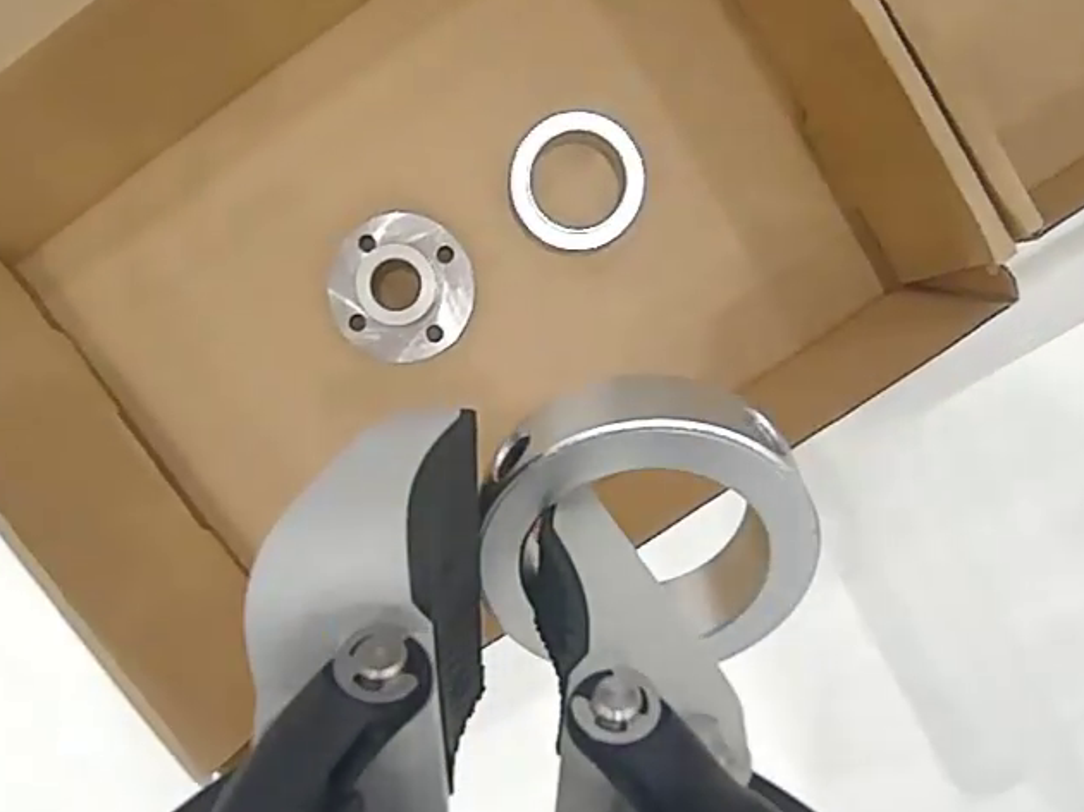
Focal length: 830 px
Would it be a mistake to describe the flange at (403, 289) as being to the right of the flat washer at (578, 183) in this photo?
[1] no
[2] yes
[2] yes
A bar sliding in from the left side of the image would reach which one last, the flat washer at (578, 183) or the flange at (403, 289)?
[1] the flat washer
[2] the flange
[1] the flat washer
